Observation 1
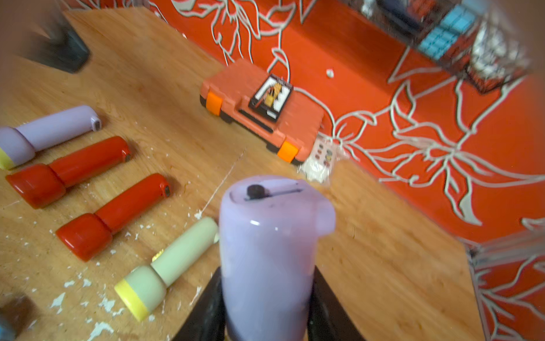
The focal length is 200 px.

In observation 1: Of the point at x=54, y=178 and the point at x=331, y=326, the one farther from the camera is the point at x=54, y=178.
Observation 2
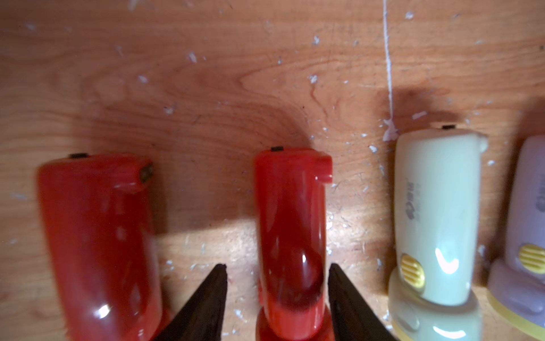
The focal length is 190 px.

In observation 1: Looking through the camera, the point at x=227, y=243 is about 7 centimeters away.
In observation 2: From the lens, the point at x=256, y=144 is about 11 centimeters away.
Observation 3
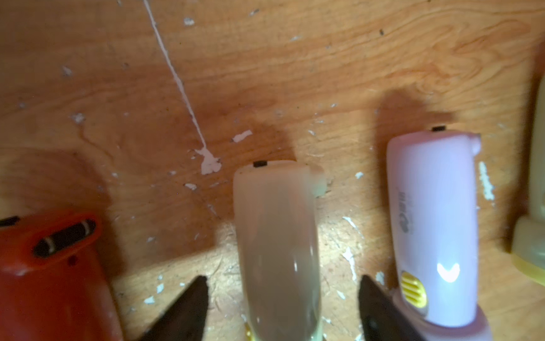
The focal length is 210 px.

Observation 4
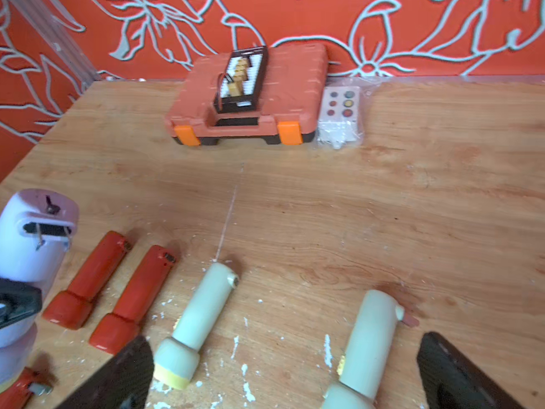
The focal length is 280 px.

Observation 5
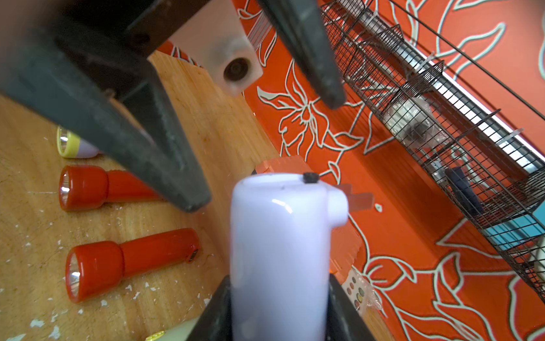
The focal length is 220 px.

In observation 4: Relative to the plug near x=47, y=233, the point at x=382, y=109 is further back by 26 centimeters.
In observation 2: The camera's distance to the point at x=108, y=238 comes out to 8 centimeters.
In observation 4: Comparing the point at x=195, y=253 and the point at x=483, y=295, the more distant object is the point at x=195, y=253.
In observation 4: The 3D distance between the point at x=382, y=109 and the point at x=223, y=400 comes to 43 centimeters.
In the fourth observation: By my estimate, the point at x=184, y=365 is 30 centimeters from the camera.
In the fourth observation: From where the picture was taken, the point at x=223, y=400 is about 30 centimeters away.
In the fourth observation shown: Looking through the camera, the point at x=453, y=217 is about 33 centimeters away.
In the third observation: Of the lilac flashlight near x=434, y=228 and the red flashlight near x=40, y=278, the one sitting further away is the lilac flashlight.
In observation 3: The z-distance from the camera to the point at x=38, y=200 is 10 centimeters.
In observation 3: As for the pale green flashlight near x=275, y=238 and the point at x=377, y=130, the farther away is the point at x=377, y=130.
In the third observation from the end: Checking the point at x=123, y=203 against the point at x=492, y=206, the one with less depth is the point at x=123, y=203.
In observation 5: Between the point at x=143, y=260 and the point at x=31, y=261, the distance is 9 centimeters.
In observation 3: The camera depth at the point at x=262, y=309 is 9 centimeters.
